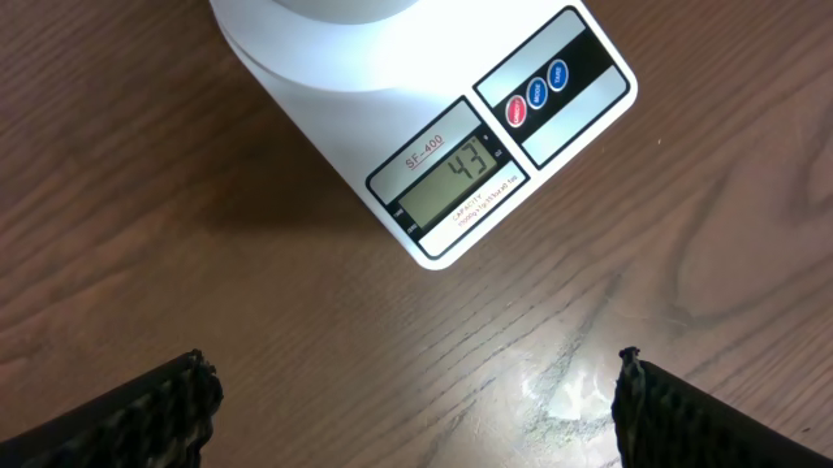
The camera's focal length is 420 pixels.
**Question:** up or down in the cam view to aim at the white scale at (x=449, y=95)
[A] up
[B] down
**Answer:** A

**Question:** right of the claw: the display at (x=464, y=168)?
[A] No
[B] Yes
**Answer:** B

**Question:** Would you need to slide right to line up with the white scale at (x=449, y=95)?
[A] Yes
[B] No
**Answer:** A

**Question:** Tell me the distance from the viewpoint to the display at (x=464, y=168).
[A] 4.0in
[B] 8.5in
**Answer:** B

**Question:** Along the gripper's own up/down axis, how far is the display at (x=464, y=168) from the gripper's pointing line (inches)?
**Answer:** Up by 0.3in.

